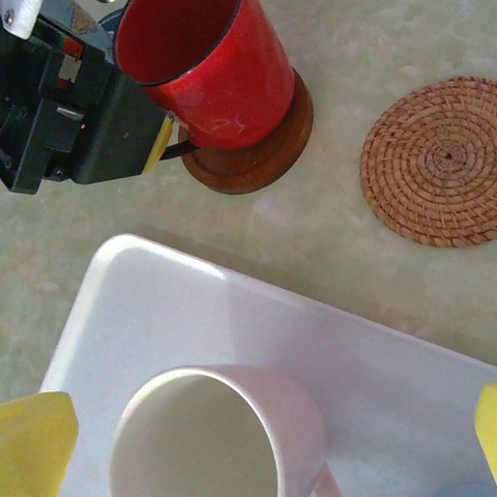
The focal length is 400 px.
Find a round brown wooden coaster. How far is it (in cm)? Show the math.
Position in the image: (255, 155)
Edge pixels: (205, 186), (312, 104)
Apparent size = sqrt((312 - 205)^2 + (186 - 104)^2) = 135 px
Actual size ≈ 9.7 cm
Depth = focal length * actual size / apparent size = 400 * 9.7 / 135 = 28.7 cm
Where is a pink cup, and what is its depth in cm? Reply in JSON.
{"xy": [214, 435], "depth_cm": 22.3}
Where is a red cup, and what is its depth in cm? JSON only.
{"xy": [214, 72], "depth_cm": 20.9}
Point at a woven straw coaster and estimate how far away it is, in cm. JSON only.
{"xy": [460, 161], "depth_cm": 23.9}
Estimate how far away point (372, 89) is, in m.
0.276
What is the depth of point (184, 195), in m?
0.321
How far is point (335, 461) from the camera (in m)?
0.231
